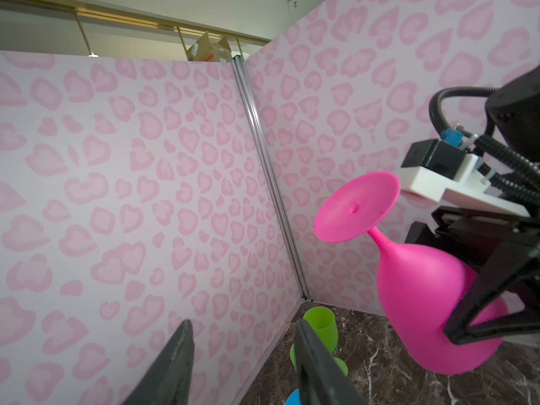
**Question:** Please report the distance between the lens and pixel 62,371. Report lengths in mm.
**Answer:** 378

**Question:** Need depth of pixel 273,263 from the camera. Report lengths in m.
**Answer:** 0.909

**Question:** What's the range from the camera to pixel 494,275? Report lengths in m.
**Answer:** 0.187

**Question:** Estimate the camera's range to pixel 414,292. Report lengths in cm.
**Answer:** 20.5

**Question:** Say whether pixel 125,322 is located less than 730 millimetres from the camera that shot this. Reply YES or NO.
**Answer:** YES

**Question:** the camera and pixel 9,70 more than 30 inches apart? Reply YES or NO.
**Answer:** NO

